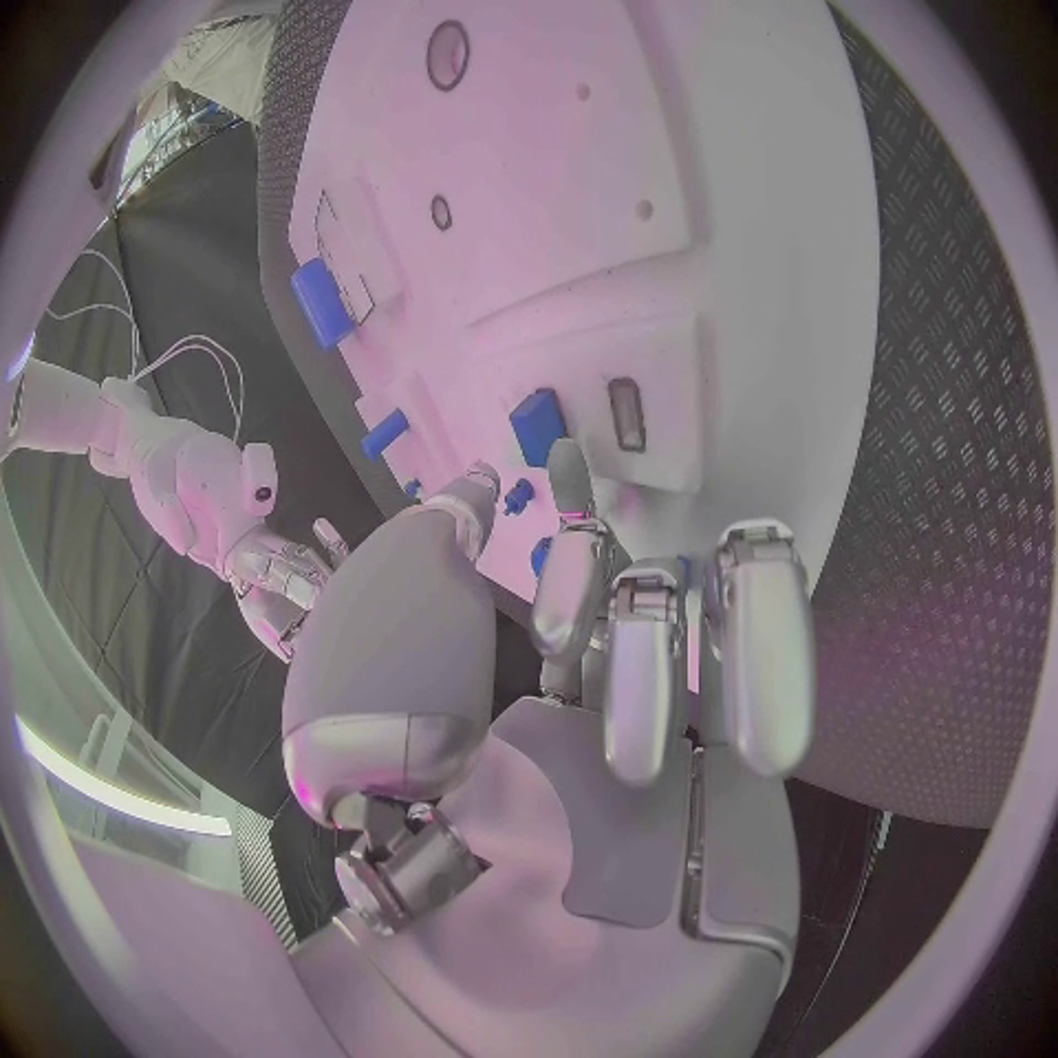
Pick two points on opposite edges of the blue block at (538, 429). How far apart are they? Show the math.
Physical size: about 2.1 cm
Edges: (515, 437), (564, 421)
Size in the image = sqrt((564 - 515)^2 + (437 - 421)^2) = 52 px
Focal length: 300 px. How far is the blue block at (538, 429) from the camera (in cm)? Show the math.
Distance = focal length * physical size / size in the image = 300 * 2.1 / 52 = 12.1 cm
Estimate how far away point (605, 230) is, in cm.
6.6
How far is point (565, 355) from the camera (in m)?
0.102
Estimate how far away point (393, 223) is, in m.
0.112
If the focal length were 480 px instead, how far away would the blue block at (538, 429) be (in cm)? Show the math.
Distance = focal length * physical size / size in the image = 480 * 2.1 / 52 = 19.4 cm
